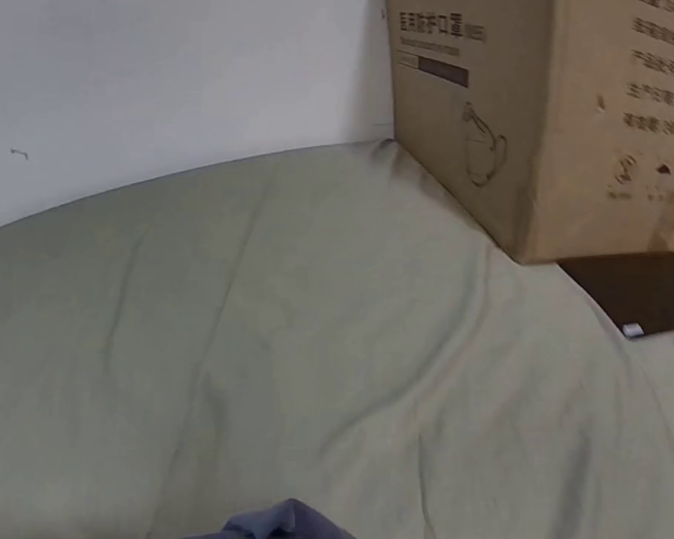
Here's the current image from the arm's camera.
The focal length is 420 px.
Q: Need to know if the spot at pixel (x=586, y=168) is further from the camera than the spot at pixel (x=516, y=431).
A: yes
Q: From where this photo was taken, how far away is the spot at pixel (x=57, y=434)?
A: Its depth is about 33.5 cm.
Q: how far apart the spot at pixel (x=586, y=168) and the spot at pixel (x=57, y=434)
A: approx 68.0 cm
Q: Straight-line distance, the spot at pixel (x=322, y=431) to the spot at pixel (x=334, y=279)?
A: Just about 22.5 cm.
